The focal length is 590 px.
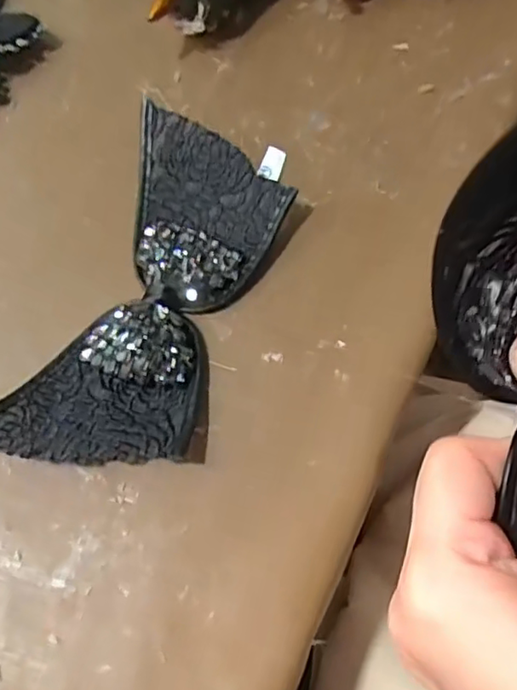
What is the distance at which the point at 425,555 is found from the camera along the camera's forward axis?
155 millimetres

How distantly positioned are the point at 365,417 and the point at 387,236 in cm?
10.7

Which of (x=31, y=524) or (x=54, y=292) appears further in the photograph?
(x=54, y=292)

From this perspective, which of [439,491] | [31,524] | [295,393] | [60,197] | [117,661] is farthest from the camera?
[60,197]

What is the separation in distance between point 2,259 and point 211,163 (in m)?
0.125

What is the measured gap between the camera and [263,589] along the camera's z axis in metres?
0.255

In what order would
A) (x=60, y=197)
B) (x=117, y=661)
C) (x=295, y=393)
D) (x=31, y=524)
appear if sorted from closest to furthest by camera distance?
(x=117, y=661) < (x=31, y=524) < (x=295, y=393) < (x=60, y=197)

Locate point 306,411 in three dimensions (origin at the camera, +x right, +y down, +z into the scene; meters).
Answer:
(0.024, 0.034, 0.295)

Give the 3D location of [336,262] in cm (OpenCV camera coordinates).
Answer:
(4.2, -4.3, 33.2)

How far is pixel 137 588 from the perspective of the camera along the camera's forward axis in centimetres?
25.5

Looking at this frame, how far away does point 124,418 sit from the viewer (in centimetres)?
28.5

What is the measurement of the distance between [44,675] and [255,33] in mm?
385

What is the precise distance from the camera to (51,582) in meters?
0.256

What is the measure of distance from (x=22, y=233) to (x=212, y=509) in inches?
7.30

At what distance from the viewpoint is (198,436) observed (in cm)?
28.9

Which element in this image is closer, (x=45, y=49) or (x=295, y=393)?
(x=295, y=393)

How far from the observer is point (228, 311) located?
315 mm

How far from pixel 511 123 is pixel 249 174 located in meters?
0.168

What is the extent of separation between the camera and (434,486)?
16.8cm

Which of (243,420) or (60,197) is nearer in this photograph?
(243,420)

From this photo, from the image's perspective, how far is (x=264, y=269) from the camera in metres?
0.325

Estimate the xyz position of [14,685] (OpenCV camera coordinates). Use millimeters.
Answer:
(-106, 147, 236)

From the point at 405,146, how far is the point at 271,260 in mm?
111
